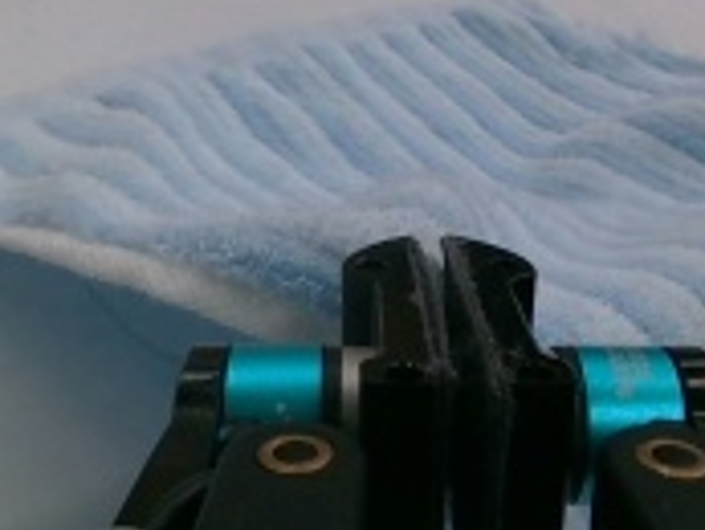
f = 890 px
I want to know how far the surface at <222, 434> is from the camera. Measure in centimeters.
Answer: 8.2 centimeters
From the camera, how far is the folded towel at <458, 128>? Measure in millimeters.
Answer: 250 millimeters
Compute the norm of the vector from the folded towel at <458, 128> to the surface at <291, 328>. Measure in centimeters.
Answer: 11.6 centimeters
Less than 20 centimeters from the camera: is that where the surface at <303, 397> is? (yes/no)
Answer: yes
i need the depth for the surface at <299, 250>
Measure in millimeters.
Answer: 154 millimeters
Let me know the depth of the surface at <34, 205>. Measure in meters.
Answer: 0.179 meters
